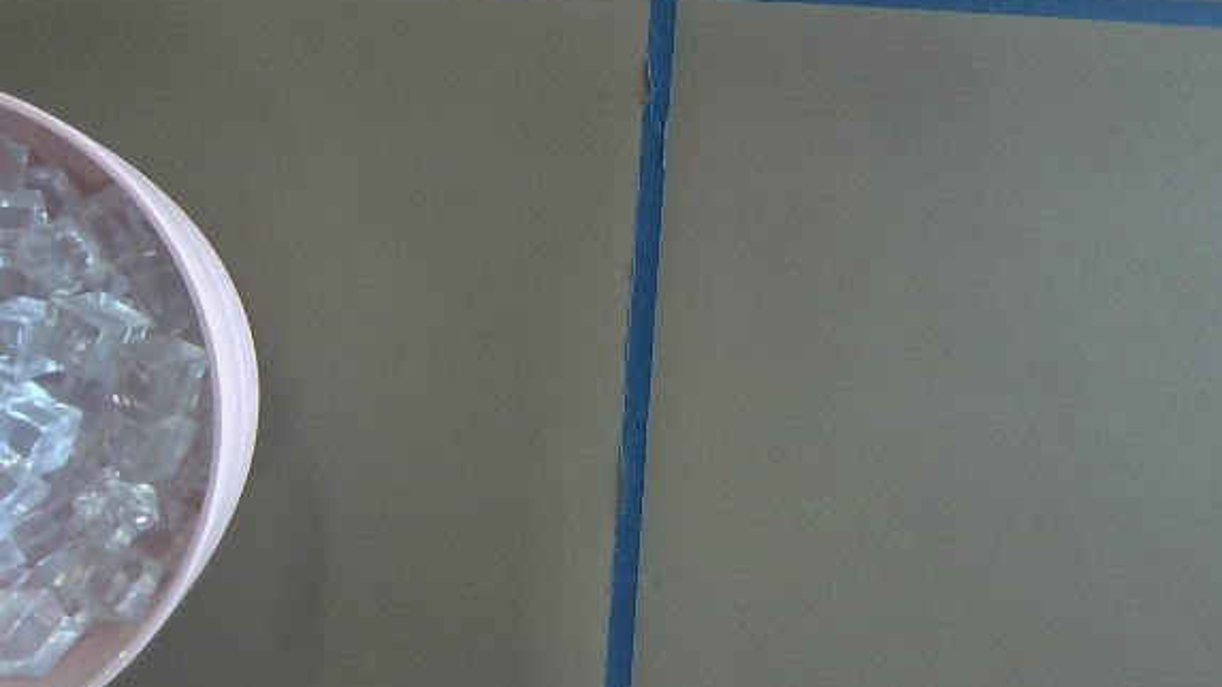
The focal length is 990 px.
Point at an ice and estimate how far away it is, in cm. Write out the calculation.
Position in the image: (28, 626)
Opposite edges: (35, 589), (35, 675)
Span in pixels = 675 - 589 = 86 px
True span: about 2.7 cm
Depth = focal length * true span / span in pixels = 990 * 2.7 / 86 = 31.1 cm
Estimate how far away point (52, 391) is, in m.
0.326
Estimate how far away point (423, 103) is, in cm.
38.2
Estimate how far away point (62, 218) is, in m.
0.328
